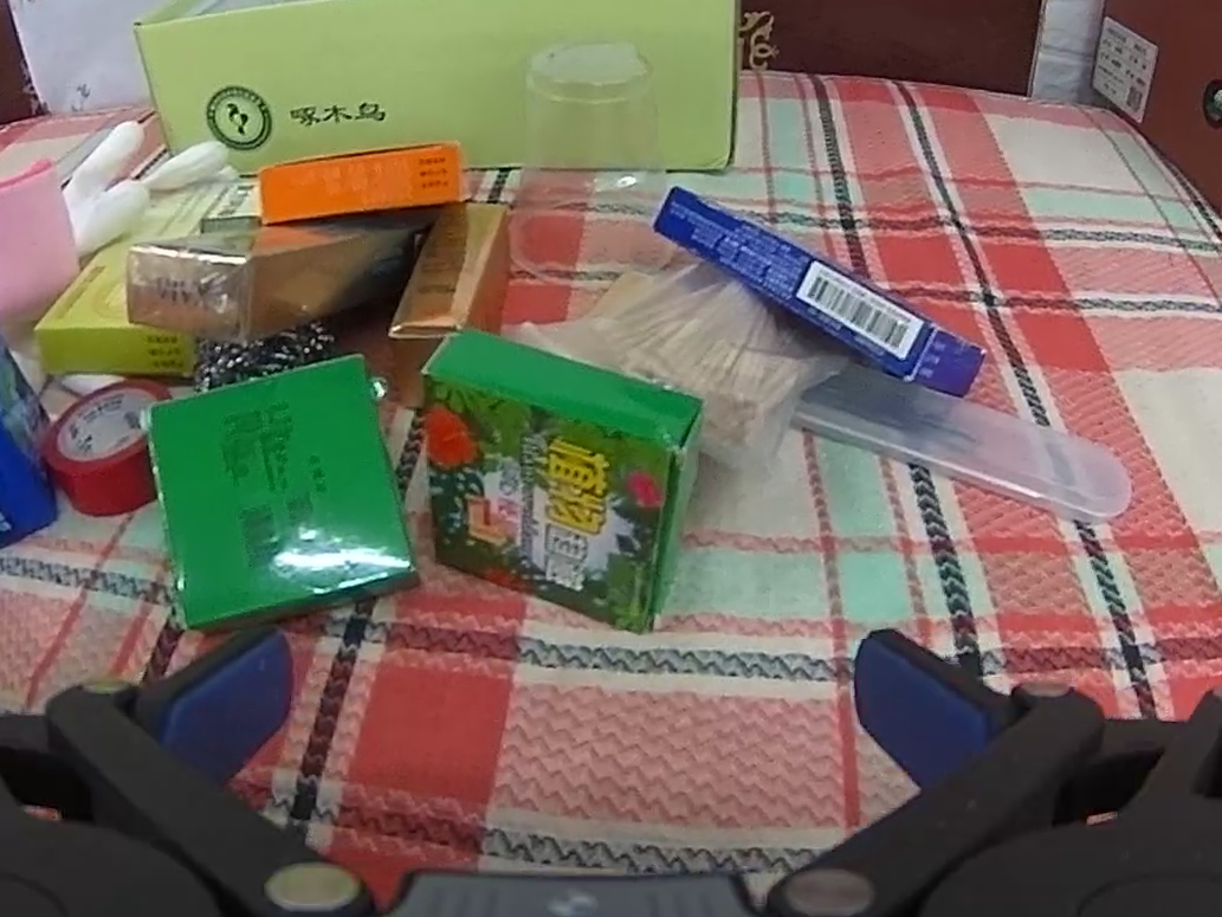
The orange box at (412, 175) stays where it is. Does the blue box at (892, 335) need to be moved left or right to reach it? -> left
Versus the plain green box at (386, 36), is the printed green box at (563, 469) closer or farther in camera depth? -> closer
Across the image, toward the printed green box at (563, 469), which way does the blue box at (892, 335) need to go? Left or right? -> left
